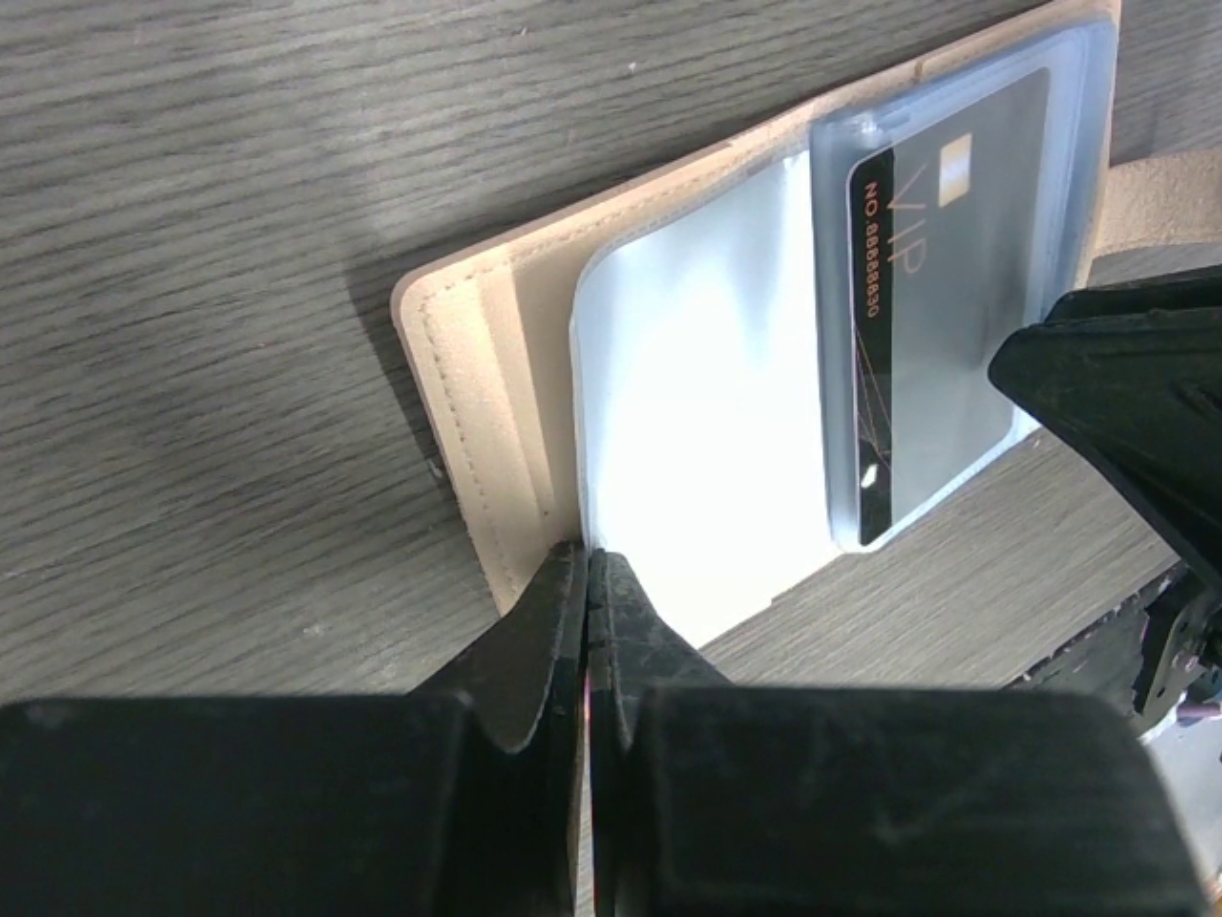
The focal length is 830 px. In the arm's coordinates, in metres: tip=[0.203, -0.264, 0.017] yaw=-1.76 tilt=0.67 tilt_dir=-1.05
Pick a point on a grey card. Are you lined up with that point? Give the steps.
Grey card: pixel (944, 287)
Where the gripper would land if it went straight down: (566, 549)
Offset right in the image ≈ 0.080 m
Offset up in the image ≈ 0.042 m
Image right, in the arm's axes = (cos(yaw), sin(yaw)) = (cos(-1.76), sin(-1.76)) = (-0.188, -0.982)
Image up, in the arm's axes = (-sin(yaw), cos(yaw)) = (0.982, -0.188)
Move = offset right × image right + offset up × image up = 0.080 × (-0.188, -0.982) + 0.042 × (0.982, -0.188) = (0.026, -0.086) m
Goal = tip + move = (0.203, -0.264) + (0.026, -0.086) = (0.229, -0.350) m
Distance to move = √(0.026² + (-0.086)²) = 0.090 m
Lined up (within 0.02 m)? 0.090 ≥ 0.02, so no
